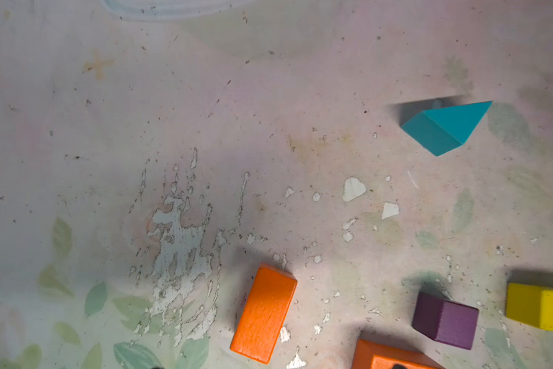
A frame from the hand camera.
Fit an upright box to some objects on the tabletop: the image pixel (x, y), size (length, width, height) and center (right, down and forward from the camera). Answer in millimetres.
1. purple cube: [444, 321], [33, 28, 28], [126, 96, 186] mm

